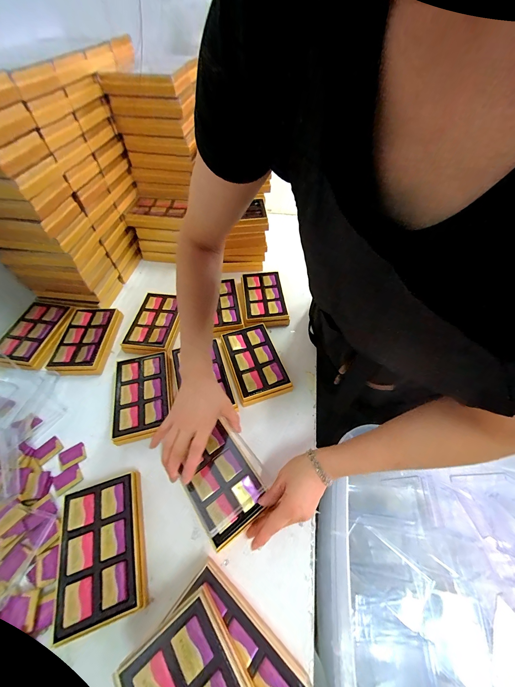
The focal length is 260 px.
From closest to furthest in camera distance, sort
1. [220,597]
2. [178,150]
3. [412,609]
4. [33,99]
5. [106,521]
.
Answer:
1. [220,597]
2. [106,521]
3. [33,99]
4. [412,609]
5. [178,150]

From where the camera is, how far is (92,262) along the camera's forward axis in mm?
589

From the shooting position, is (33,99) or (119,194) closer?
(33,99)

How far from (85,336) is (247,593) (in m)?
0.560

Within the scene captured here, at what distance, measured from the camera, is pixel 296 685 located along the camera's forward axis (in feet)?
0.934

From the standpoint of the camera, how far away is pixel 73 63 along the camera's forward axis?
49.5 centimetres

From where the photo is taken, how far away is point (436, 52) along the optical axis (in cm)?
12.3

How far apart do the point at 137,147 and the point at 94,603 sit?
0.916 meters

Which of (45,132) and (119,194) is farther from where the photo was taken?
(119,194)

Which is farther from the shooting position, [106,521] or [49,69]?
[49,69]

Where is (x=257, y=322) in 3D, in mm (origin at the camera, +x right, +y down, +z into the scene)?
(0, -48, 592)

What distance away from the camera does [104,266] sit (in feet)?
2.067

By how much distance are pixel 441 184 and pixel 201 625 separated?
0.462 m

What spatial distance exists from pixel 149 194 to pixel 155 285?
269 mm

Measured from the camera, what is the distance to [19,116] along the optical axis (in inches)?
15.89

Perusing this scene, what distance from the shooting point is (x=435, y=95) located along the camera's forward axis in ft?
0.435

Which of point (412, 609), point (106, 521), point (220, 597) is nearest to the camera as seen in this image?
point (220, 597)

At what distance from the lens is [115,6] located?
3.213 ft

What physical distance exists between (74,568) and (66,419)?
250mm

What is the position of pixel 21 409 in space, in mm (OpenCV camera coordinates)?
(-435, 122, 473)

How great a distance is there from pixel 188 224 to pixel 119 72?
0.565m

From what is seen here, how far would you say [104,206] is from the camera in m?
0.608

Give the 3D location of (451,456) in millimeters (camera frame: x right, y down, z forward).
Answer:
(211, 122, 279)
